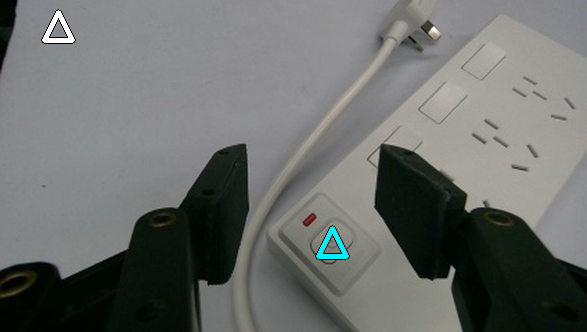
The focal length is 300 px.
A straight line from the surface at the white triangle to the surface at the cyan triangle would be 0.257m long.
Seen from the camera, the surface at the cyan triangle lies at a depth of 0.129m.
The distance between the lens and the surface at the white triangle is 0.225m.
